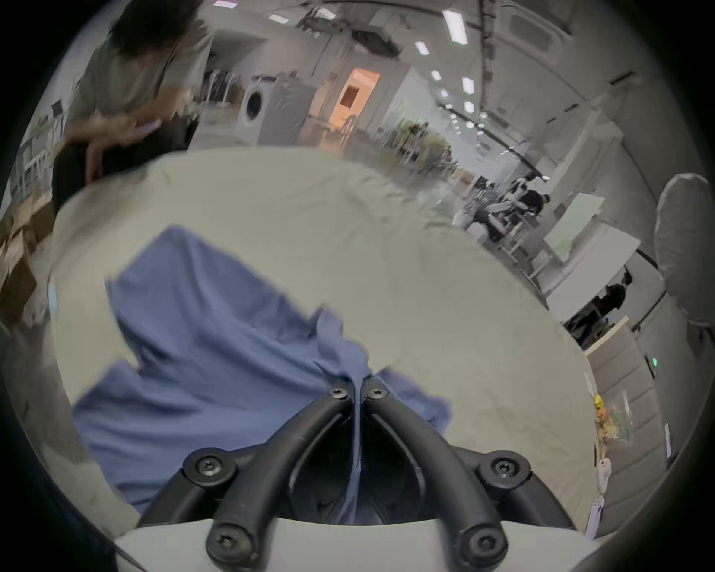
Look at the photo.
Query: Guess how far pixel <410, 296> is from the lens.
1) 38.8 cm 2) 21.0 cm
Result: 1
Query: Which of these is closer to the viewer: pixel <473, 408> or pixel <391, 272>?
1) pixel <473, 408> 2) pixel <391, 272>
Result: 1
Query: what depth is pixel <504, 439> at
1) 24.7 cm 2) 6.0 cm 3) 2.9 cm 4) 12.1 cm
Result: 1
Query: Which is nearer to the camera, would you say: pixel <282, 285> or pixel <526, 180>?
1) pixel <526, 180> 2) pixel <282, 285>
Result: 2
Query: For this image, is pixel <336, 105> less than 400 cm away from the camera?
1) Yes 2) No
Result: 2
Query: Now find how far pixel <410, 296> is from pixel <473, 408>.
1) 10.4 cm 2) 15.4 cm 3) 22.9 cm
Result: 3
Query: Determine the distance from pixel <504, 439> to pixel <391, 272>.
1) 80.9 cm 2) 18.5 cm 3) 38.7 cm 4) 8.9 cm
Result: 3
